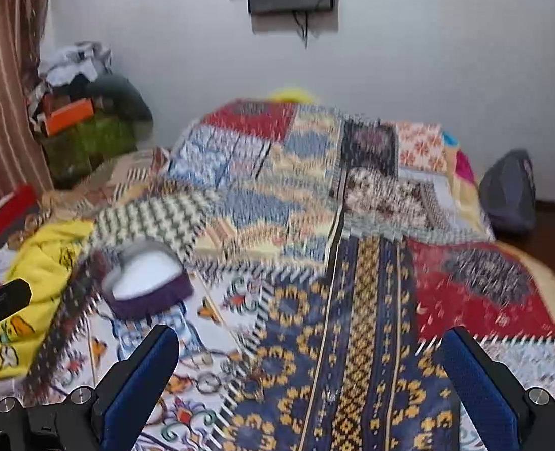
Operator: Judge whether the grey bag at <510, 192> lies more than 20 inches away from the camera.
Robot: Yep.
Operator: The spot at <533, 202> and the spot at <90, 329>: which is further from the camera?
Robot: The spot at <533, 202>.
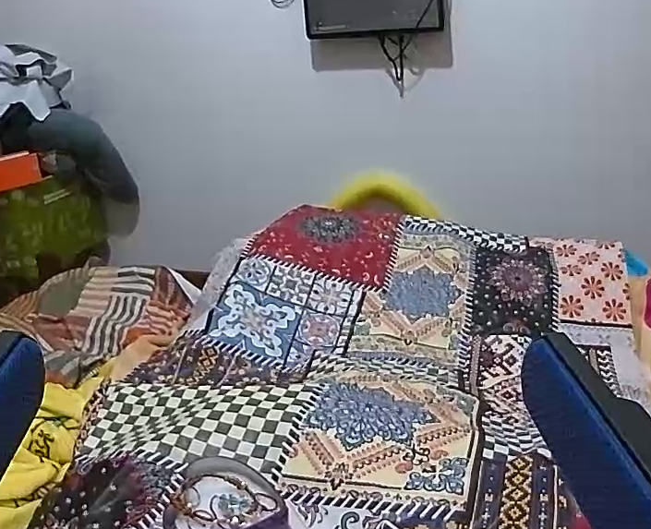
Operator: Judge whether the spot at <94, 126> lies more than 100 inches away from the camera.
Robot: Nope.
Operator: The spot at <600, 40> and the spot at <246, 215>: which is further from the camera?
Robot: The spot at <246, 215>.
